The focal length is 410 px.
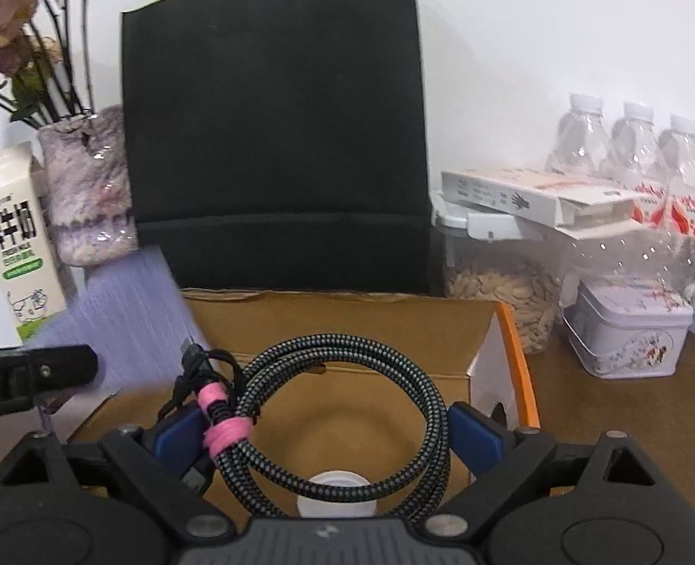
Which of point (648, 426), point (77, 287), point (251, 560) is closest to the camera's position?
point (251, 560)

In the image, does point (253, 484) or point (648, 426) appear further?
point (648, 426)

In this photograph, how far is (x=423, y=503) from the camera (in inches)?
4.40

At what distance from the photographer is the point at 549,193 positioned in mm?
237

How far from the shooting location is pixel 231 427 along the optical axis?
0.115 meters

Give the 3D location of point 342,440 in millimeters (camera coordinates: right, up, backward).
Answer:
(-3, -105, -257)

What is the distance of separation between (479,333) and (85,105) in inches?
15.34

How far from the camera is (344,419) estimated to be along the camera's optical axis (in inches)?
10.81

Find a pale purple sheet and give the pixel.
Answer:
(131, 321)

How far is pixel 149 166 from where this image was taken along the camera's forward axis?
0.307 metres

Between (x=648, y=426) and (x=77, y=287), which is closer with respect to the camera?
(x=648, y=426)

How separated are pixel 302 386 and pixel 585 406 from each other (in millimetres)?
222

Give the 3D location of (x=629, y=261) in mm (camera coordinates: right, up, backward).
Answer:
(274, 25, -326)

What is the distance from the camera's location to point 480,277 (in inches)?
12.19

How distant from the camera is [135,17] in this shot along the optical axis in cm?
25.8

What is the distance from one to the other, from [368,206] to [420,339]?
0.339ft

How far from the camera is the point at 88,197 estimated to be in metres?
0.312

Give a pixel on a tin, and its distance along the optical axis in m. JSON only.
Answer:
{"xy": [623, 332], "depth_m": 0.266}

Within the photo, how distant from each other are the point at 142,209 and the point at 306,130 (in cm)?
16.5
